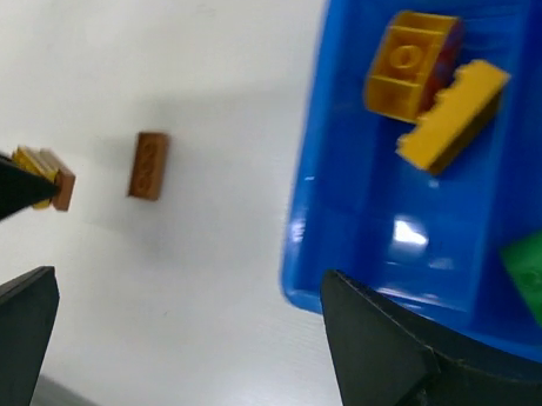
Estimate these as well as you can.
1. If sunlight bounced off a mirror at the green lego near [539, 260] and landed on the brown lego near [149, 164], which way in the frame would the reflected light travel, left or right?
left
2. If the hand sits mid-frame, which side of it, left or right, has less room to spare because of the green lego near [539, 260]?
right
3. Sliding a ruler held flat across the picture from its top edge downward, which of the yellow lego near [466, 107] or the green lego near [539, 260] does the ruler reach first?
the yellow lego
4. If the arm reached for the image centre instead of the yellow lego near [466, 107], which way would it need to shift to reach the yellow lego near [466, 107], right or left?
right
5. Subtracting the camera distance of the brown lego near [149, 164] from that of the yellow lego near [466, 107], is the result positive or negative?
negative
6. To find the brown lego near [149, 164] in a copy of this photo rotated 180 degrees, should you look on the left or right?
right
